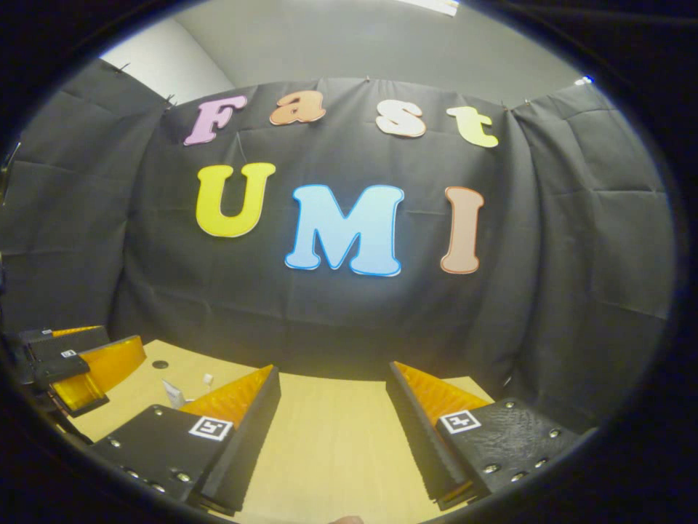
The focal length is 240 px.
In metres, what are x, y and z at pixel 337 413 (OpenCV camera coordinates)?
(-0.020, 0.418, 0.459)

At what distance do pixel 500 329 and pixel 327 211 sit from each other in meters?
0.790

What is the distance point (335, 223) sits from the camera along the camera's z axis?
0.739 m

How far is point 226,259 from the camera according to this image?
0.741m

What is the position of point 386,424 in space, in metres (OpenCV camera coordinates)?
(0.100, 0.434, 0.421)

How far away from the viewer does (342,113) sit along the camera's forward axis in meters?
0.795

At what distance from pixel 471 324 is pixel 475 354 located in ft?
0.446

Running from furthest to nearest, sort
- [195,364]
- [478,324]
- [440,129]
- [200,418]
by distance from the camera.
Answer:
1. [440,129]
2. [478,324]
3. [195,364]
4. [200,418]

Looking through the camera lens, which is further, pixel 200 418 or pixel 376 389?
pixel 376 389

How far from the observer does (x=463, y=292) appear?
70.6 centimetres

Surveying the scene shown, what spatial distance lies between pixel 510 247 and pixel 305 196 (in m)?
0.780

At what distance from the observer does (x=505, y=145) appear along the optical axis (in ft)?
2.569

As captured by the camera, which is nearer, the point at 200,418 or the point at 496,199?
the point at 200,418

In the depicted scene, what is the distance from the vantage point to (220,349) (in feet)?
2.312

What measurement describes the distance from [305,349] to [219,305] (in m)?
0.352

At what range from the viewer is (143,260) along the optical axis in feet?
2.342

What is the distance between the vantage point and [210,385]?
45.1 cm

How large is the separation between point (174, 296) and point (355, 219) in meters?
0.768

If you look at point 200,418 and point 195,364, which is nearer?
point 200,418

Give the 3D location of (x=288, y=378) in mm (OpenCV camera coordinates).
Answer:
(-172, 388, 588)

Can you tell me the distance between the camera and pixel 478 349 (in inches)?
27.38

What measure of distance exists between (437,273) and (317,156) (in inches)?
24.58

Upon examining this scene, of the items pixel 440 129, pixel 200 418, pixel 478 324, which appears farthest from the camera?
pixel 440 129
